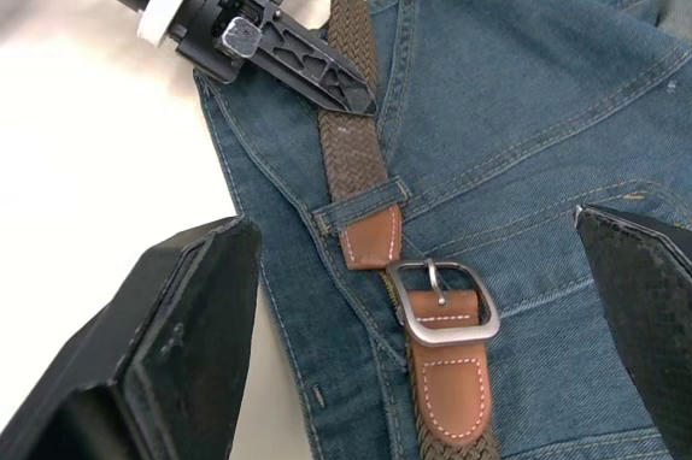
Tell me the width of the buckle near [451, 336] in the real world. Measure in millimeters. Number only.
42
